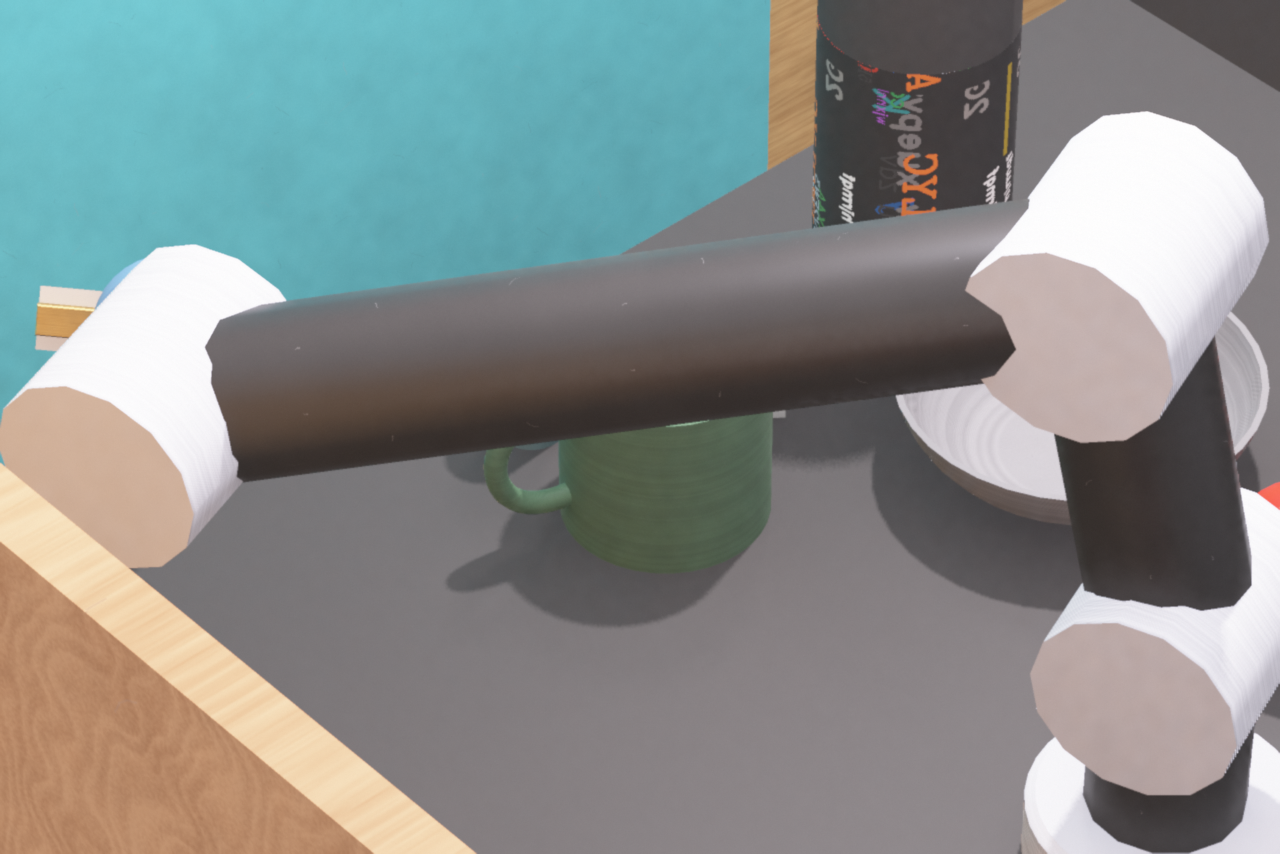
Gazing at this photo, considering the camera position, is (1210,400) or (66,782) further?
(1210,400)

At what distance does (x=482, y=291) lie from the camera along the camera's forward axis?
1.89 m

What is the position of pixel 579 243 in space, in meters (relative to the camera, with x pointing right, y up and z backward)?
(-0.032, 0.097, -2.728)

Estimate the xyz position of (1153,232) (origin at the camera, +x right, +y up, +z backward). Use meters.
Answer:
(0.183, 0.069, -1.841)

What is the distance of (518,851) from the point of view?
6.751 ft

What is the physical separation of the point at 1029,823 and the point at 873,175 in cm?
33.5

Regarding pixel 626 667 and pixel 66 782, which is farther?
pixel 626 667

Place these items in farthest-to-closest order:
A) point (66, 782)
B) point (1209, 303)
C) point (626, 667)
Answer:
point (626, 667), point (1209, 303), point (66, 782)

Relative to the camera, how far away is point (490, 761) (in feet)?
6.88

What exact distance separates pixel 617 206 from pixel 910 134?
0.54 m

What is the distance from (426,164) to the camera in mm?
2608

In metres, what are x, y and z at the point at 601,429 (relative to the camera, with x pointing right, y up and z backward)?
(-0.014, -0.001, -1.895)

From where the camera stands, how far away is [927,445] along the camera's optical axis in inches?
85.55

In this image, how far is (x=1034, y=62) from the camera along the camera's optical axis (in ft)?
8.03

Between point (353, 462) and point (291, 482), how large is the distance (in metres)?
0.32

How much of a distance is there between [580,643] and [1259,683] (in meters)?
0.33

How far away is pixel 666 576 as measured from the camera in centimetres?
217.9

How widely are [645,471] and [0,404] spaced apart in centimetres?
45.5

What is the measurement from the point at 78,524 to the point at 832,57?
453 millimetres

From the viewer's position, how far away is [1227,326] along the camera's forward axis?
2236mm

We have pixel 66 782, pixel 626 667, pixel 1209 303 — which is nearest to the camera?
pixel 66 782

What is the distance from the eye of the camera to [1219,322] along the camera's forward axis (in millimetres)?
1877

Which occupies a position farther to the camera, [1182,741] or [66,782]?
[1182,741]
